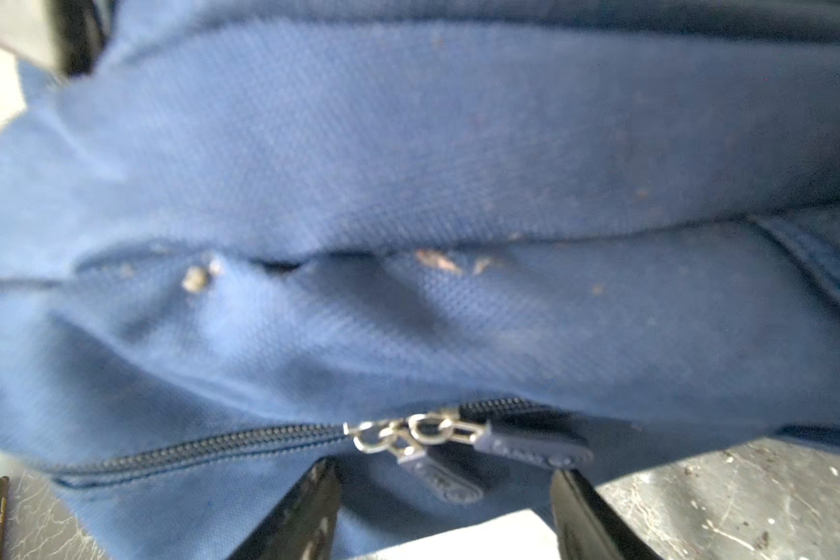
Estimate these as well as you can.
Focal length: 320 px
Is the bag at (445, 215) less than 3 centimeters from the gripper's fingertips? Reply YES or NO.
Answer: NO
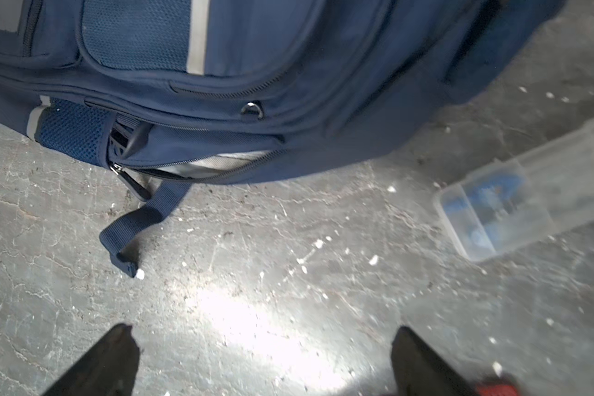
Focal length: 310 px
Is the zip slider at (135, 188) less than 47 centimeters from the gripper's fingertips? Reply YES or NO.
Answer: YES
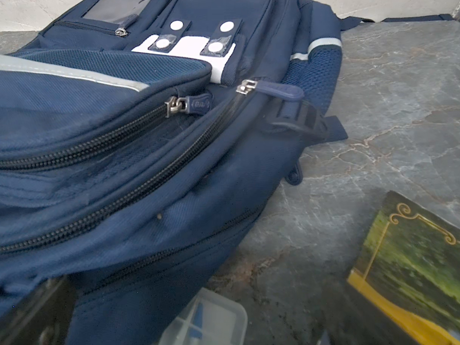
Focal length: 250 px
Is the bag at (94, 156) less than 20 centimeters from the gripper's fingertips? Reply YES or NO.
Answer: YES
